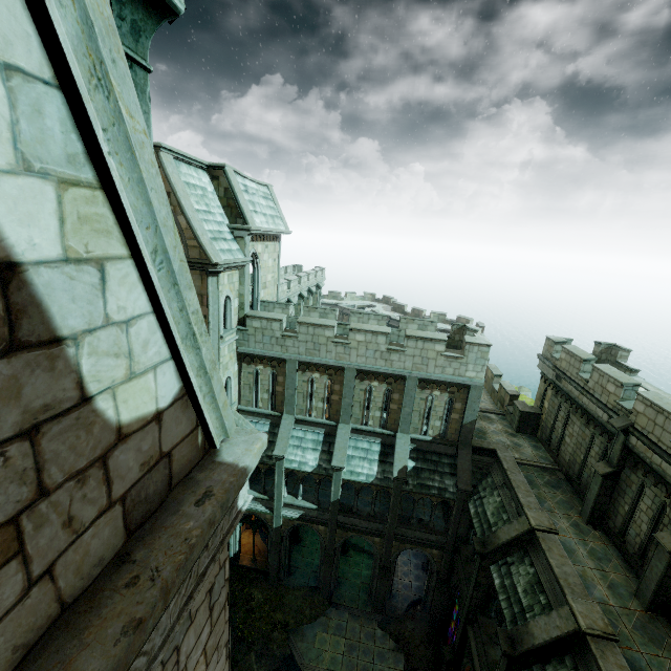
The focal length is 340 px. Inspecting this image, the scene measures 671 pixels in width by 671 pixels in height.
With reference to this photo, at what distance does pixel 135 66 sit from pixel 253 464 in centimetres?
321

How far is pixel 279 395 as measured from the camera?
62.5 feet

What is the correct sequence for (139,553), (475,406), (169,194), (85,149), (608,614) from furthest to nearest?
1. (475,406)
2. (169,194)
3. (608,614)
4. (139,553)
5. (85,149)

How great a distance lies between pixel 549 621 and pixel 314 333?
1367cm

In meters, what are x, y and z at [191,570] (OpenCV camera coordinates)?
(-1.04, 1.69, 2.41)

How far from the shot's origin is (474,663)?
43.3 ft

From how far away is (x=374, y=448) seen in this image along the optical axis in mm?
18453

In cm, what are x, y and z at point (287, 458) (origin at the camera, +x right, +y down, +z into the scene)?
(-264, 682, 1858)

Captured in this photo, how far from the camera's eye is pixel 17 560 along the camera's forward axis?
1.37 meters

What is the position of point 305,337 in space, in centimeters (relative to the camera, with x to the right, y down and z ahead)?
(-157, 8, 1762)

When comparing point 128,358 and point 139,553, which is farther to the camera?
point 139,553

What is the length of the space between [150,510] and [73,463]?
82 centimetres

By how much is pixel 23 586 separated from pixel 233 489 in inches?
50.9

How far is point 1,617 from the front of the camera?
134cm

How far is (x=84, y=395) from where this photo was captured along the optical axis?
62.5 inches

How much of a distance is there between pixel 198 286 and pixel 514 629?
17.2m

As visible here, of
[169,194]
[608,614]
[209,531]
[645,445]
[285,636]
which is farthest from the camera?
[285,636]

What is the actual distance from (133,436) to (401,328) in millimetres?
18896

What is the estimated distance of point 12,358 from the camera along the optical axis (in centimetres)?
127

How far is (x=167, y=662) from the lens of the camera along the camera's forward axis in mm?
2754

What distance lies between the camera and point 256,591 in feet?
65.9

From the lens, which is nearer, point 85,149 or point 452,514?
point 85,149

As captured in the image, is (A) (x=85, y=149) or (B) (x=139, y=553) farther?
(B) (x=139, y=553)
